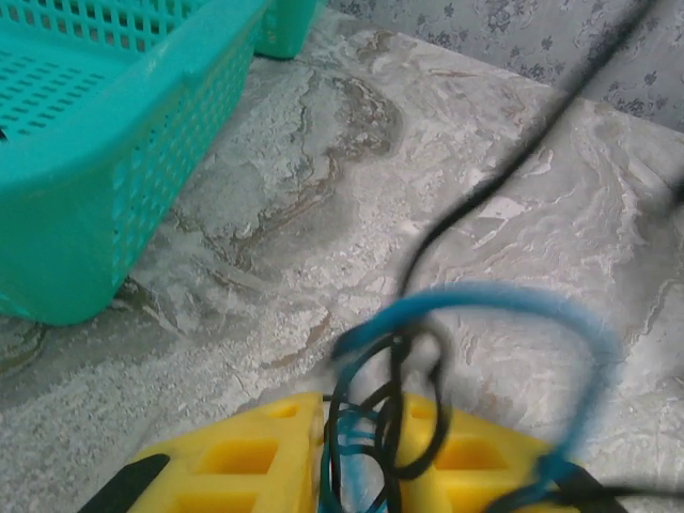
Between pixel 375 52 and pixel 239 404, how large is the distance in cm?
34.3

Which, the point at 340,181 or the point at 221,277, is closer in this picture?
the point at 221,277

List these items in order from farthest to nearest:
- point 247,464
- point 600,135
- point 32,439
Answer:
point 600,135 > point 32,439 > point 247,464

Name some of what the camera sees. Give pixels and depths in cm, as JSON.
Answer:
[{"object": "bench", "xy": [321, 213], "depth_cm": 23.4}]

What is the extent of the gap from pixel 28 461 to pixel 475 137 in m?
0.316

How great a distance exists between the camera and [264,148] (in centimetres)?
26.4

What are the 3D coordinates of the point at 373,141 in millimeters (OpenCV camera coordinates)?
(18, -80, 291)

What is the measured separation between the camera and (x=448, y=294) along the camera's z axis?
21.3 cm

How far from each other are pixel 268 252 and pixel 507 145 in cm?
21.5

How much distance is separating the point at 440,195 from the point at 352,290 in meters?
0.101

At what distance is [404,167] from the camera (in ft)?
0.910

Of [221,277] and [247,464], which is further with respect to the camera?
[221,277]

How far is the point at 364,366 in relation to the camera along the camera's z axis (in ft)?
0.583

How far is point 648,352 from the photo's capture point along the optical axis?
21.1 centimetres

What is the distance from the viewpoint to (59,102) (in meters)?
0.250

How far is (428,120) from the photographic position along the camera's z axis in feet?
1.065

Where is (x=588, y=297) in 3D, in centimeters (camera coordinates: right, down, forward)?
(13.3, 2.2, 22.9)

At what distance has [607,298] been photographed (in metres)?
0.232
